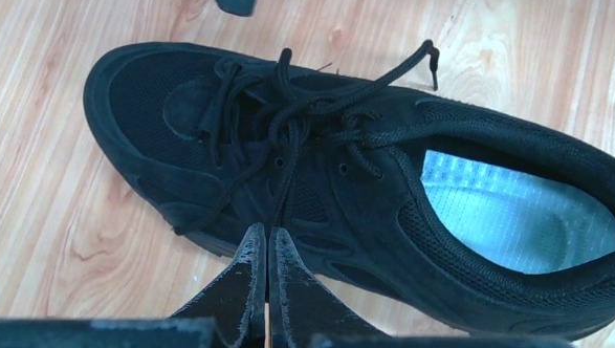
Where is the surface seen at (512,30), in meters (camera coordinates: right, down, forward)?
(0.123, -0.086, 0.282)

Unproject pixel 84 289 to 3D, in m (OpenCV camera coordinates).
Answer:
(-0.136, 0.070, 0.263)

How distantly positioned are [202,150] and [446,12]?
0.592 ft

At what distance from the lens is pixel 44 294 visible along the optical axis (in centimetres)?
26.4

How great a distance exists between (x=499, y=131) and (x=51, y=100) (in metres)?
0.272

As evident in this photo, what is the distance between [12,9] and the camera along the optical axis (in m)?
0.310

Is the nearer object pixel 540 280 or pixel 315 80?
pixel 540 280

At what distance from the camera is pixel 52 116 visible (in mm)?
289

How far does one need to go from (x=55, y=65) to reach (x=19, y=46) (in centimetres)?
3.3

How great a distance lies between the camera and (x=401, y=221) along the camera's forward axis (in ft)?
0.549

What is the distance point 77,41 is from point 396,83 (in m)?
0.216

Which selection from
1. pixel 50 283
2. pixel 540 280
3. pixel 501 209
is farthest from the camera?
pixel 50 283

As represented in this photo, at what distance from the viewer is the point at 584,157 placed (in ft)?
0.548

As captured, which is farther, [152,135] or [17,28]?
[17,28]

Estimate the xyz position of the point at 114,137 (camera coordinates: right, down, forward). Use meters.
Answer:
(-0.097, -0.018, 0.222)

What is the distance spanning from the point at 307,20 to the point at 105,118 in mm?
142

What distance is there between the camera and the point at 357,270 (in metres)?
0.192

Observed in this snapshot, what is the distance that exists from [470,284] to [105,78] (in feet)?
0.632

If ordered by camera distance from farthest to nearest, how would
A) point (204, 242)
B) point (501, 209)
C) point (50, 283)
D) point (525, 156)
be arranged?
point (50, 283) → point (204, 242) → point (501, 209) → point (525, 156)

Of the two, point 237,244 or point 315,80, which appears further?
point 237,244

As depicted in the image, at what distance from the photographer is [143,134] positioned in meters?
0.217

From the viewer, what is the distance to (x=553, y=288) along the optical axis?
0.155 metres

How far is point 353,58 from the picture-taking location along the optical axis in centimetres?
28.5
